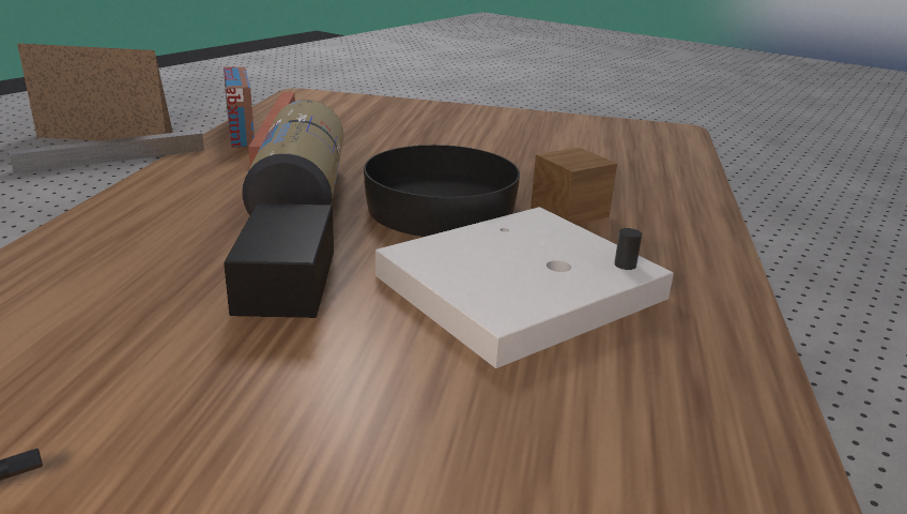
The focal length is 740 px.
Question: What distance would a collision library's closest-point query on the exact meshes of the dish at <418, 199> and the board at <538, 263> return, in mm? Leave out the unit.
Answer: 11

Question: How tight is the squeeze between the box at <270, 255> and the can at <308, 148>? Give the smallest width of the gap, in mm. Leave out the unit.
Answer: 18

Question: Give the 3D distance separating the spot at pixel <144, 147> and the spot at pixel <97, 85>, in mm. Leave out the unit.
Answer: 72

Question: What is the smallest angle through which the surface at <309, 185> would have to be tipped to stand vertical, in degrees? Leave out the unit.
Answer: 0

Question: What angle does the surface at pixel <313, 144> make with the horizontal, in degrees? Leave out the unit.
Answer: 32

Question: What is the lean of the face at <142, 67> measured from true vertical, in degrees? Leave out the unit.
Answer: 0

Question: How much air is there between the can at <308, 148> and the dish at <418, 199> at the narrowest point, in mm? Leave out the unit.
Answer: 18

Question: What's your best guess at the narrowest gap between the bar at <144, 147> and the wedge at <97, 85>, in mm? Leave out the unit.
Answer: 22

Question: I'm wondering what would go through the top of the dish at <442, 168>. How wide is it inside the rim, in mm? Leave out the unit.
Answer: 102

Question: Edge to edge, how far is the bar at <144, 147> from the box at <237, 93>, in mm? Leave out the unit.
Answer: 21

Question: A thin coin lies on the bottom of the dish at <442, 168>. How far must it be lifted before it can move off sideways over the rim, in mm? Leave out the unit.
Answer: 21

